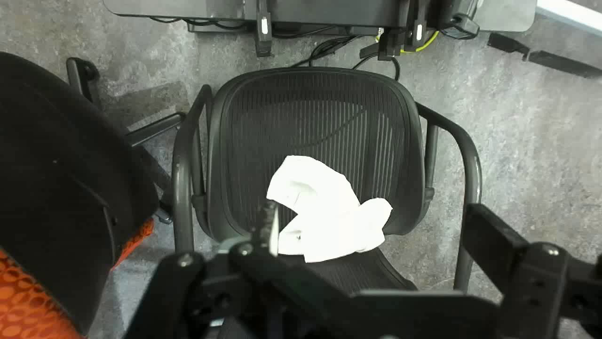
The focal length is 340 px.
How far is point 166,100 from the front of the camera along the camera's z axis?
3.896 ft

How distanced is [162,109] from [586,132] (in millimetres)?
1646

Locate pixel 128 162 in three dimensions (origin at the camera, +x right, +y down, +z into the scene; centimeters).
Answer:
(-36.2, -1.6, 72.0)

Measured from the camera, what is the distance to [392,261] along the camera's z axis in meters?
1.418

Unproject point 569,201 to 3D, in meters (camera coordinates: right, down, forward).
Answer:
(1.123, 0.130, 1.455)

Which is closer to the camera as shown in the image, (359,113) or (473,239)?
(473,239)

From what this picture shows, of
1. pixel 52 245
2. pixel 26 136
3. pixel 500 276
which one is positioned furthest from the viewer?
pixel 26 136

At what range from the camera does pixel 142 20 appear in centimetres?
110.8

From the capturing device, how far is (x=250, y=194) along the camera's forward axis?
0.834 meters

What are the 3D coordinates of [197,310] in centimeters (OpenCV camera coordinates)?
(-3.1, 4.1, 10.1)

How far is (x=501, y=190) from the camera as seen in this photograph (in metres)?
1.398

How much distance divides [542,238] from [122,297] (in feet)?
5.763

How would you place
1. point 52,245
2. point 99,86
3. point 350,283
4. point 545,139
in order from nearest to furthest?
point 52,245 < point 350,283 < point 99,86 < point 545,139

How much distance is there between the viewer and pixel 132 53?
1.134 m

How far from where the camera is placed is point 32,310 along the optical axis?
0.370 meters

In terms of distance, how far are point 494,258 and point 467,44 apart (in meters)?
1.332

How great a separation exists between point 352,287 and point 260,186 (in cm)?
31.3

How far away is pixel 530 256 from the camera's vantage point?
0.361 feet

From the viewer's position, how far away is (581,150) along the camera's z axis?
4.629ft

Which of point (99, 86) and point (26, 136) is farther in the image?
point (99, 86)

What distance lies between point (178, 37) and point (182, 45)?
2.7 cm

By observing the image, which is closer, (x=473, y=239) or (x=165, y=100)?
(x=473, y=239)

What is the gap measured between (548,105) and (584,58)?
21.3 cm
